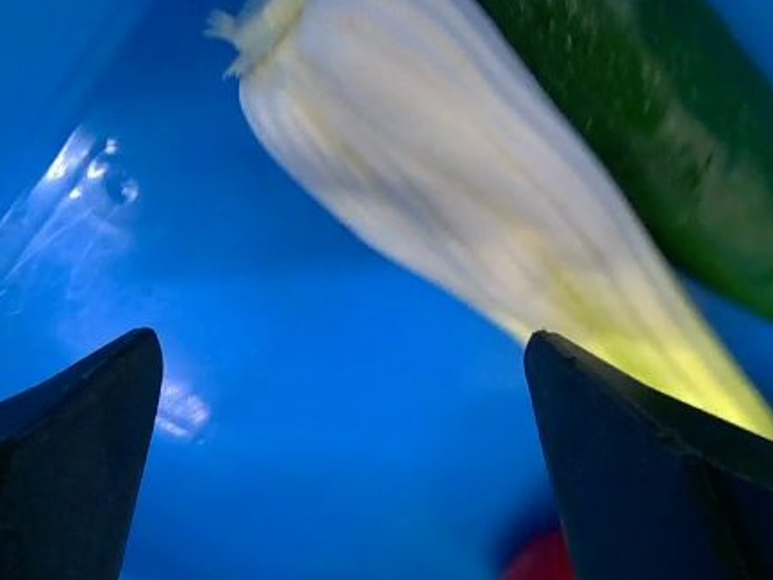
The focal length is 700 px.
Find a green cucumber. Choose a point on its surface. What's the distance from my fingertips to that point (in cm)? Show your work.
Where the fingertips would meet: pixel (347, 355), depth ≈ 14.9 cm
Green cucumber: pixel (600, 13), depth ≈ 14.3 cm
Forward = object depth - fingertip depth = 14.3 - 14.9 = -0.6 cm
Right of the fingertips ≈ 5.2 cm
Down from the fingertips ≈ -7.1 cm
Total distance = sqrt(forward^2 + right^2 + down^2) = sqrt((-0.6)^2 + 5.2^2 + (-7.1)^2) = 8.8 cm
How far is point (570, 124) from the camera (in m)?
0.15
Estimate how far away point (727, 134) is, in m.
0.16
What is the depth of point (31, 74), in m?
0.16
